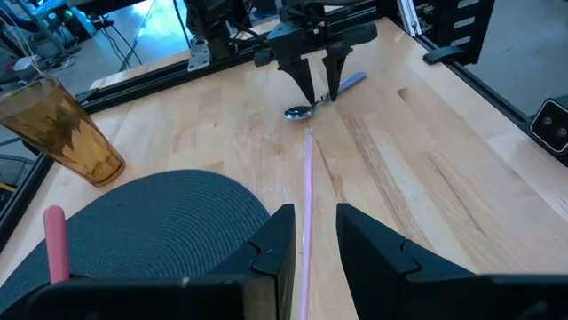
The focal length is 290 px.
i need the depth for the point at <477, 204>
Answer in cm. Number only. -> 29.3
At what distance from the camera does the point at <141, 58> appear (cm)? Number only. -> 295.8
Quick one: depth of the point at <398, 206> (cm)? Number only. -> 31.3
